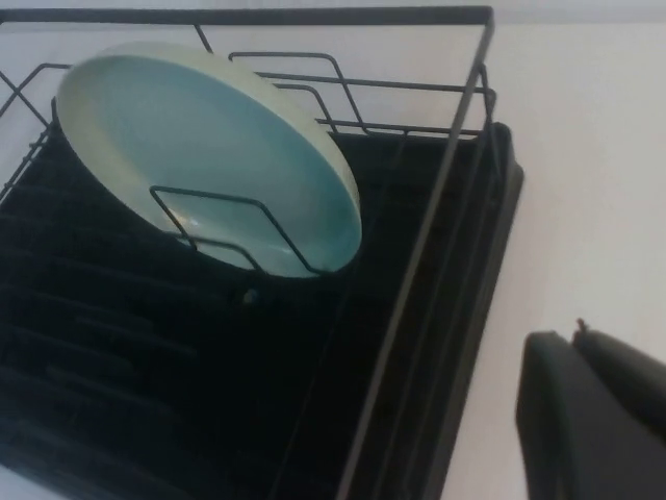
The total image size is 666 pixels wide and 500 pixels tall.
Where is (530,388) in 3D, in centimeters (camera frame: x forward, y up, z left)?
(10.5, -2.2, -3.4)

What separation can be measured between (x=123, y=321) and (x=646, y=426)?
412 mm

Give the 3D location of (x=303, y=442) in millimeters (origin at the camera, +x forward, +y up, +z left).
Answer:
(361, -106, 12)

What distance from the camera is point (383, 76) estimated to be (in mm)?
525

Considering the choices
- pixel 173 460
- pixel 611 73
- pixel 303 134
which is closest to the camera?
pixel 303 134

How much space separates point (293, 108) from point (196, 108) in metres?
0.06

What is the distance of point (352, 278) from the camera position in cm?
41.2

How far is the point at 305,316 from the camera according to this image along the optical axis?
40.8 centimetres

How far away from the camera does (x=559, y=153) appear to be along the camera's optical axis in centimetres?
43.5

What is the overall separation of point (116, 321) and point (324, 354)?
161mm

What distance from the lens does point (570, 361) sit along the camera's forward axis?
0.10 m

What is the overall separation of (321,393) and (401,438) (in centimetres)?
6.7

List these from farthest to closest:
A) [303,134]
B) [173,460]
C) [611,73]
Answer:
[611,73] > [173,460] > [303,134]

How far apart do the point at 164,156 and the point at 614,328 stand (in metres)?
0.28

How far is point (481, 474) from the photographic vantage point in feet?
1.11

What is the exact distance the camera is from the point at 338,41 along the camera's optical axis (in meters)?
0.57

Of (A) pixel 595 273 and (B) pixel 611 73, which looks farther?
(B) pixel 611 73

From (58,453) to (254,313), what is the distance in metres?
0.15

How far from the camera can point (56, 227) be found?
20.36 inches

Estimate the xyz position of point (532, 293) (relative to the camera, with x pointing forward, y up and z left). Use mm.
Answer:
(386, -22, -127)

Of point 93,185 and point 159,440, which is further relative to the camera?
point 93,185

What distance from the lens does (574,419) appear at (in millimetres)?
79

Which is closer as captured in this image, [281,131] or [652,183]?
[281,131]
